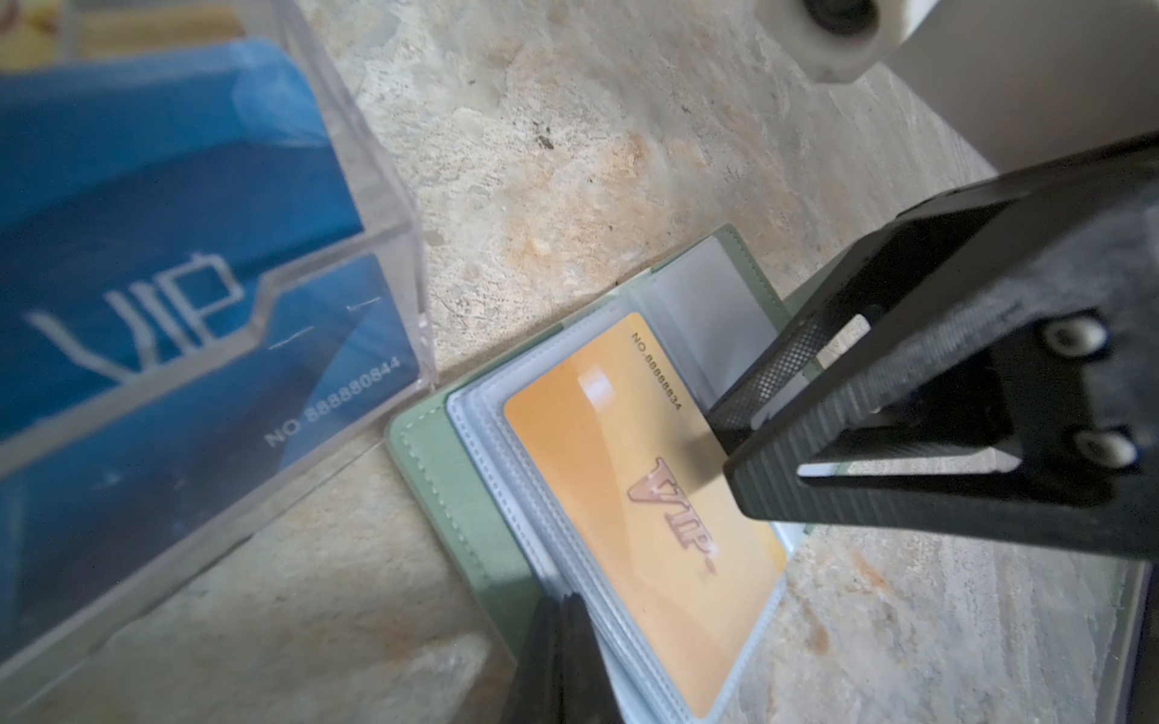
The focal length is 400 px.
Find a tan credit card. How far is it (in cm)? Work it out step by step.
Location: (609, 426)
Endpoints: (568, 358), (746, 640)
Size in the image = √((746 − 568)² + (640 − 358)²) = 333 px
Physical size ≈ 8.7 cm
Depth = focal length × physical size ÷ size in the image = 400 × 8.7 ÷ 333 = 10.5 cm
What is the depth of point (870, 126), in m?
0.297
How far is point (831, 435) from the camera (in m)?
0.090
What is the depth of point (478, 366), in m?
0.101
